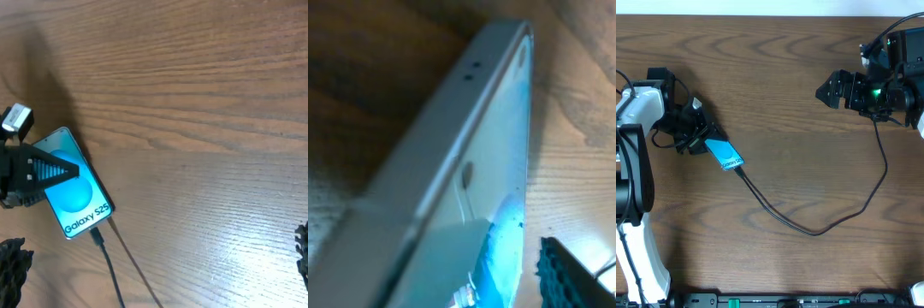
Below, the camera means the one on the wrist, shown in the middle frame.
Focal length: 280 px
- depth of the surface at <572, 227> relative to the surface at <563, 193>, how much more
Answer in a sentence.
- Measured from the camera, the surface at <572, 227> sits behind the surface at <563, 193> by 4.6 cm.
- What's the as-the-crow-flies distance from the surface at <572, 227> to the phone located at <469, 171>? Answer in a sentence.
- Going straight from the surface at <572, 227> to the phone located at <469, 171> covers 13.8 cm.
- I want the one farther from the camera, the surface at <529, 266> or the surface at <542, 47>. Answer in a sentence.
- Of the pair the surface at <529, 266> and the surface at <542, 47>, the one farther out is the surface at <529, 266>.
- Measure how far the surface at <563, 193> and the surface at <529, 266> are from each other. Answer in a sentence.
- A string stretched from the surface at <563, 193> to the surface at <529, 266> would measure 7.3 cm.
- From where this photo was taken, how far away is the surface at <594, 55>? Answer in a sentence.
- The scene depth at the surface at <594, 55> is 7.4 cm.
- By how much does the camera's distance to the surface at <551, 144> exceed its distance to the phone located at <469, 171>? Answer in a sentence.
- The front-to-back separation from the phone located at <469, 171> back to the surface at <551, 144> is 3.4 cm.
